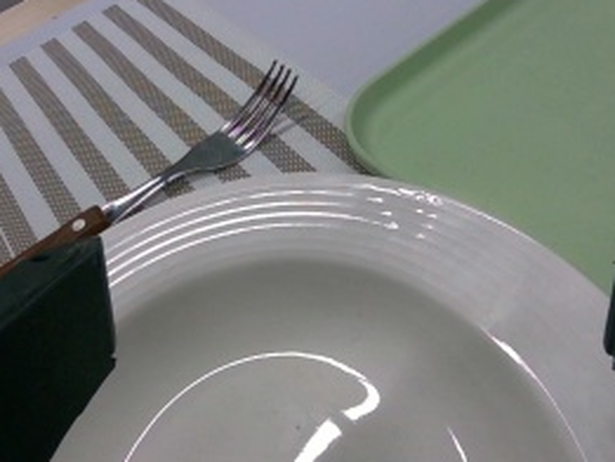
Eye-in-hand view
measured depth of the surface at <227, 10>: 31.0 cm.
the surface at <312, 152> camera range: 22.6 cm.
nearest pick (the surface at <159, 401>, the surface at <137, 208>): The surface at <159, 401>.
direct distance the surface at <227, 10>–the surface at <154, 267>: 20.3 cm.
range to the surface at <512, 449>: 13.3 cm.
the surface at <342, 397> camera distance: 15.9 cm.
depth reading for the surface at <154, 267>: 17.1 cm.
